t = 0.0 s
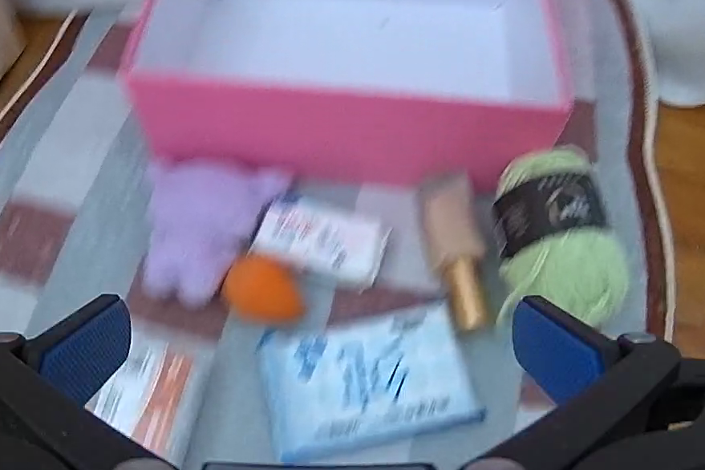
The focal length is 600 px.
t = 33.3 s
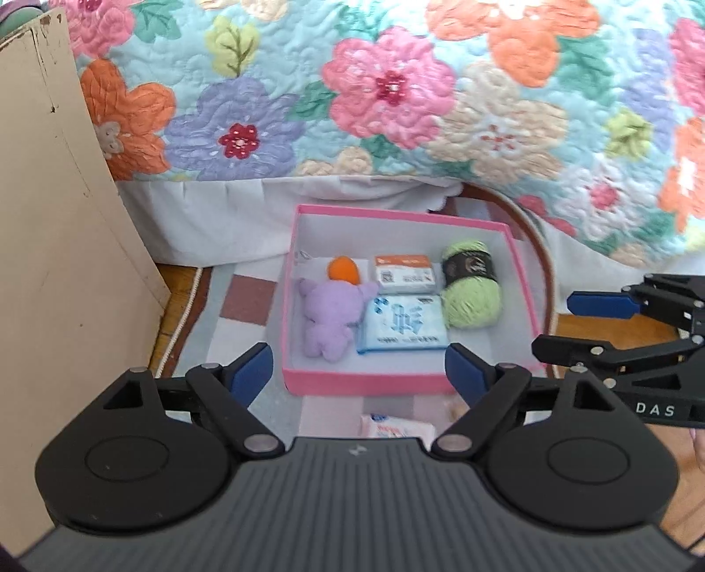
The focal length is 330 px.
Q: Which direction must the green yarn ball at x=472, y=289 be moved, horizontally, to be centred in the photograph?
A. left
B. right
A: A
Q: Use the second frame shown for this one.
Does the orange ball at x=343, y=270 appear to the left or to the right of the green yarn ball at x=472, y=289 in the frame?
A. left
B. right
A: A
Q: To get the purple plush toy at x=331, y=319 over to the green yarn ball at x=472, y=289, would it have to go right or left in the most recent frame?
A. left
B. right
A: B
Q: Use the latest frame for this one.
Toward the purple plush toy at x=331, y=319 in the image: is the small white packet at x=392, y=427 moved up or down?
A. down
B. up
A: B
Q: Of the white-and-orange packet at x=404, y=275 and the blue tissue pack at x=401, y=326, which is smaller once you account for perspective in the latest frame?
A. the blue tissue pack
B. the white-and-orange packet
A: B
